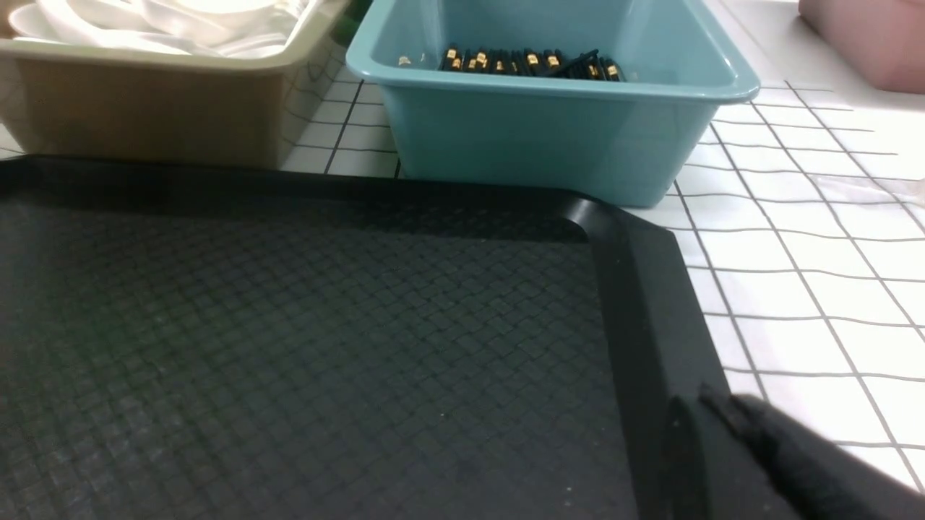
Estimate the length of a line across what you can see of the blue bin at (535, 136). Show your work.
Physical size ≈ 19.3 cm
Opposite edges: (385, 104), (723, 104)
Apparent size = 723 - 385 = 338 px
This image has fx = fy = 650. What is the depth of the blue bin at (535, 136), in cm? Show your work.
Depth = focal length × physical size / apparent size = 650 × 19.3 / 338 = 37.1 cm
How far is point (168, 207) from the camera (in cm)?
41.0
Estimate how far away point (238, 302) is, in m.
0.344
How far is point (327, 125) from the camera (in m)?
0.526
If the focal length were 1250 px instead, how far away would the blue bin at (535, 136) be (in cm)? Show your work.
Depth = focal length × physical size / apparent size = 1250 × 19.3 / 338 = 71.4 cm
